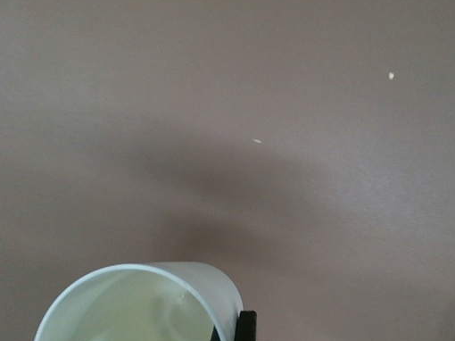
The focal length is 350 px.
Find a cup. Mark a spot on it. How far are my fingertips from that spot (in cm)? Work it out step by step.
Where the fingertips would meet: at (236, 329), depth ≈ 16.4 cm
Cup: at (125, 313), depth ≈ 18.1 cm
Forward = object depth - fingertip depth = 18.1 - 16.4 = 1.7 cm
Right of the fingertips ≈ -6.0 cm
Down from the fingertips ≈ -0.2 cm
Distance = sqrt(forward^2 + right^2 + down^2) = sqrt(1.7^2 + (-6.0)^2 + (-0.2)^2) = 6.2 cm
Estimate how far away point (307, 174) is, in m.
0.302
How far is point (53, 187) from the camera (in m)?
0.327
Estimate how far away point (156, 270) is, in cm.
12.9
